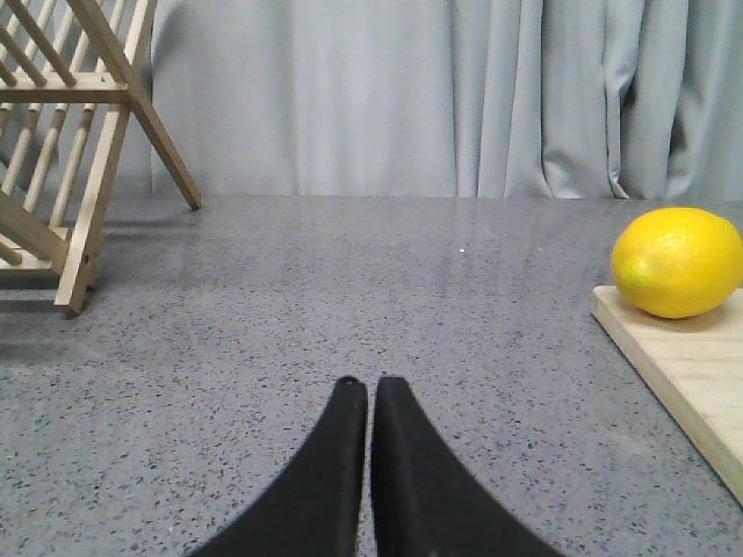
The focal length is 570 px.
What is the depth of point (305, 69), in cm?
68.5
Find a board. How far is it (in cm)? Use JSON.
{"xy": [687, 359], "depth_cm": 30.3}
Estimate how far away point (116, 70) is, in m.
0.436
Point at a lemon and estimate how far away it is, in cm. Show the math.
Position in the image: (677, 258)
Endpoints: (677, 207), (677, 317)
Size in the image = 317 - 207 = 110 px
Real size ≈ 6.7 cm
Distance from the camera = focal length · real size / size in the image = 570 · 6.7 / 110 = 34.7 cm
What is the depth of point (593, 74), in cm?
64.3
